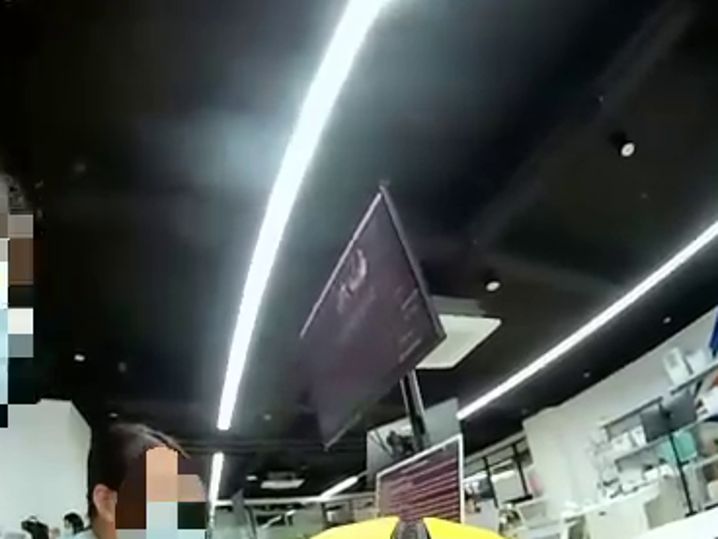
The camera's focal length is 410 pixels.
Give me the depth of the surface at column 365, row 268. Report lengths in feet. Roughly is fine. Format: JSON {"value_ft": 3}
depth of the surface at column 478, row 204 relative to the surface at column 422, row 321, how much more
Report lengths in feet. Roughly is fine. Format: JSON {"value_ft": 6}
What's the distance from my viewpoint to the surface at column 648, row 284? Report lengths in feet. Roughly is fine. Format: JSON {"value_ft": 10}
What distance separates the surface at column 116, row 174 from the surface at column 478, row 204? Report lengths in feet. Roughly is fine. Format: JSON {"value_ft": 7}
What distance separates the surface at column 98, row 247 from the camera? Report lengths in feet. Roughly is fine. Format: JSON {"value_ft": 8}
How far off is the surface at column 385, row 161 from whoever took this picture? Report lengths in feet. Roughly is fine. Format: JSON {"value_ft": 8}
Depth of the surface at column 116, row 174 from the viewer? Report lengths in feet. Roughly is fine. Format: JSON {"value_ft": 7}
